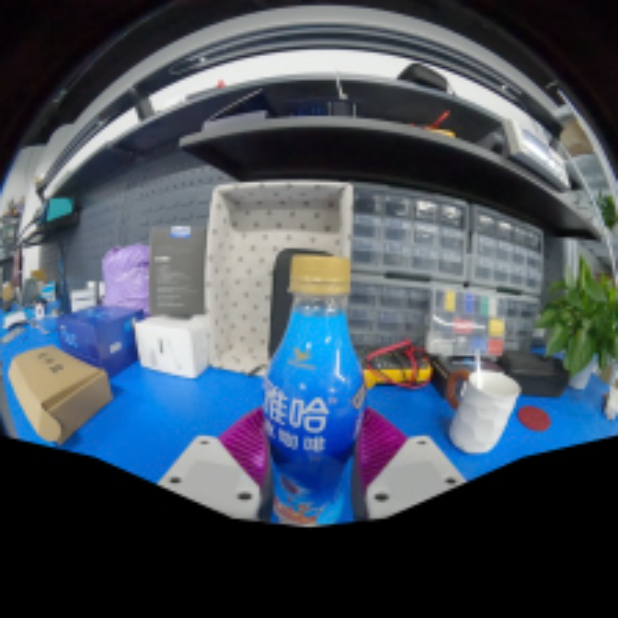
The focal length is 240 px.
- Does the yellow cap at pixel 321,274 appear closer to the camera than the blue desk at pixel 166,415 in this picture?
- Yes
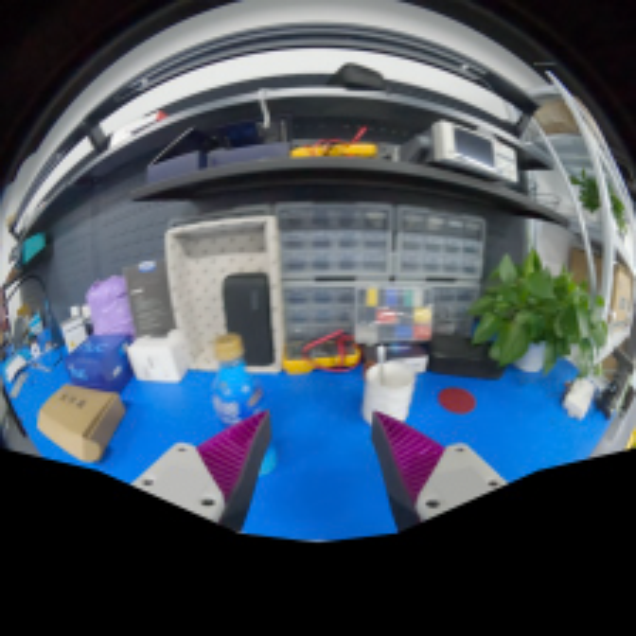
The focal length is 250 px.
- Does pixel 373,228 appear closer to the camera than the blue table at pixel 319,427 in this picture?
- No
